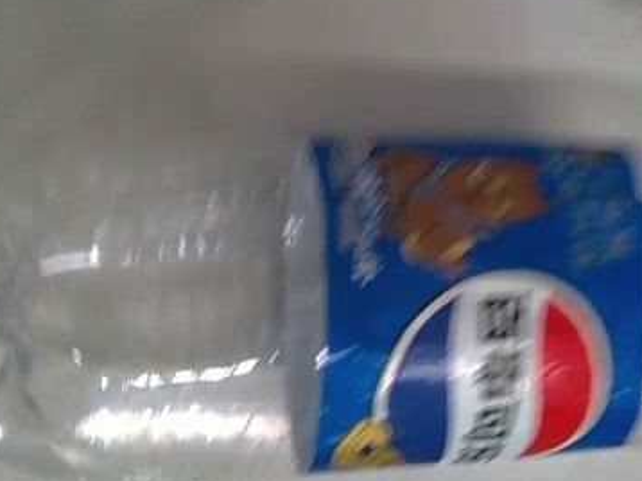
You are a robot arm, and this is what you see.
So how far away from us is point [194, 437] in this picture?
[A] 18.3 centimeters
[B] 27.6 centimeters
[A] 18.3 centimeters
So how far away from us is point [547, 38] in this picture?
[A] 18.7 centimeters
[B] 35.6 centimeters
[A] 18.7 centimeters
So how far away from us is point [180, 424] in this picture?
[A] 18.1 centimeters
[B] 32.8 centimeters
[A] 18.1 centimeters
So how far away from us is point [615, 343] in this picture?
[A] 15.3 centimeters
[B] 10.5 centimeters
[A] 15.3 centimeters
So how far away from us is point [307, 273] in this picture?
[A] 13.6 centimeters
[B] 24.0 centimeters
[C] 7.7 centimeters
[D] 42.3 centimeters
[A] 13.6 centimeters
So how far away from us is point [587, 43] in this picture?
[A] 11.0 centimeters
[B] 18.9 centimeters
[B] 18.9 centimeters
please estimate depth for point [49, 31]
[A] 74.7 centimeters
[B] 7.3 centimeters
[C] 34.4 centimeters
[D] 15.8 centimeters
[D] 15.8 centimeters
